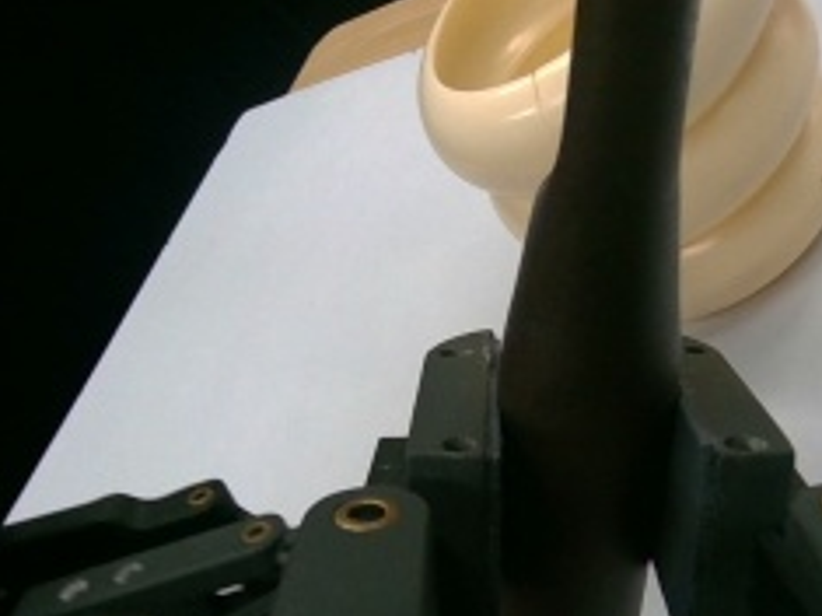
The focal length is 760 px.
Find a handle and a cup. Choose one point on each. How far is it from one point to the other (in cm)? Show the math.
Handle: pixel (596, 344), depth ≈ 8.3 cm
Cup: pixel (750, 152), depth ≈ 18.9 cm
Difference across the image ≈ 7.7 cm
Depth difference = 18.9 - 8.3 = 10.6 cm
Straight-line distance = √(difference across the image² + depth difference²) = √(7.7² + 10.6²) = 13.1 cm
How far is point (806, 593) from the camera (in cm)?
7.0
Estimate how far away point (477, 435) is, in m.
0.083
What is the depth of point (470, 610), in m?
0.083
